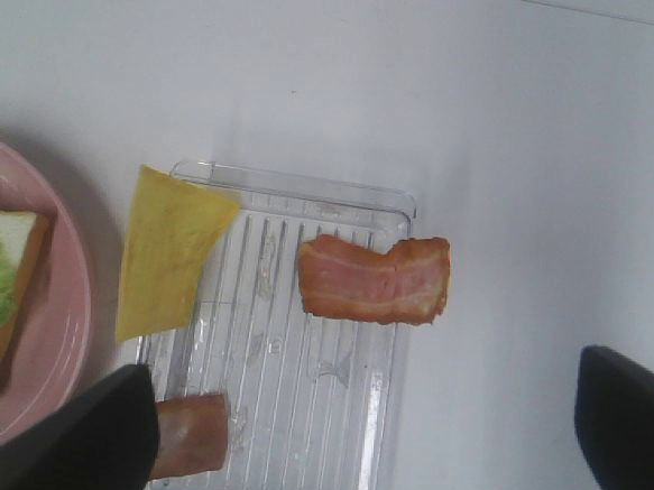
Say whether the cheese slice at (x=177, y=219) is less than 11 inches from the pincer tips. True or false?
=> True.
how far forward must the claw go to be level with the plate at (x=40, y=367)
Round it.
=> ~7 inches.
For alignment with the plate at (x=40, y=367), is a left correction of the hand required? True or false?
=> True.
